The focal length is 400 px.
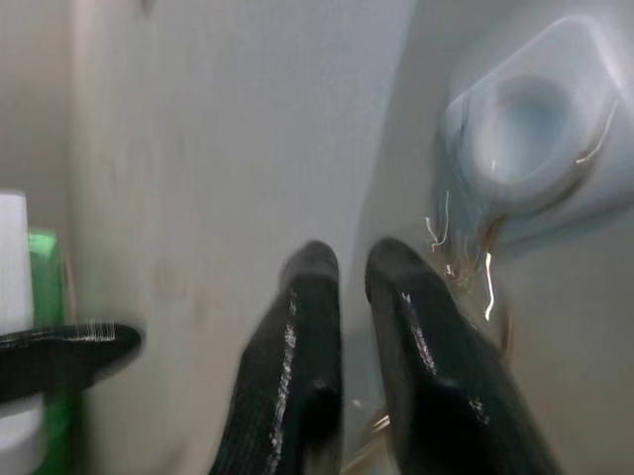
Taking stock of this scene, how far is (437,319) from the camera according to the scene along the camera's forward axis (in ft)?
0.228

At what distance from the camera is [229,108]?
8.25 inches

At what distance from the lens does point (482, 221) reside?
0.089 metres

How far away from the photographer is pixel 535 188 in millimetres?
78

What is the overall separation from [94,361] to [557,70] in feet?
0.564

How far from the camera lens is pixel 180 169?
28.5 centimetres

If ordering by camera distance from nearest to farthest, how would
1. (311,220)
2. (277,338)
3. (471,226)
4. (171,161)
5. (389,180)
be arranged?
(277,338)
(471,226)
(389,180)
(311,220)
(171,161)

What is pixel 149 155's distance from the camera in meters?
0.370

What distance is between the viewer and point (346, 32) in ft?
0.426

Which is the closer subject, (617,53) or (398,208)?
(617,53)

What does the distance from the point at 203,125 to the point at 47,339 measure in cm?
14.8

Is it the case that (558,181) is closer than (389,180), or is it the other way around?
(558,181)

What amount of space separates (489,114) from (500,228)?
0.025 metres

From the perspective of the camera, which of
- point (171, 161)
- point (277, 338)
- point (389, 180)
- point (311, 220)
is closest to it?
point (277, 338)

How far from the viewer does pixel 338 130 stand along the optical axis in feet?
0.436

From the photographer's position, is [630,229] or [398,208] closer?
[630,229]

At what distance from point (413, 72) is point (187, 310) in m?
0.223

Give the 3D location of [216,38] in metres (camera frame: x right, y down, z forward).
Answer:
(-0.056, -0.113, 0.227)

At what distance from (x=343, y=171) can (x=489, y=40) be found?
0.190ft

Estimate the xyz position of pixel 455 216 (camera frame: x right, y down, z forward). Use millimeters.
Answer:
(33, -5, 95)

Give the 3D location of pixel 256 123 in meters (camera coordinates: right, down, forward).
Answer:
(-0.027, -0.052, 0.184)

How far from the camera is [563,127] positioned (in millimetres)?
74
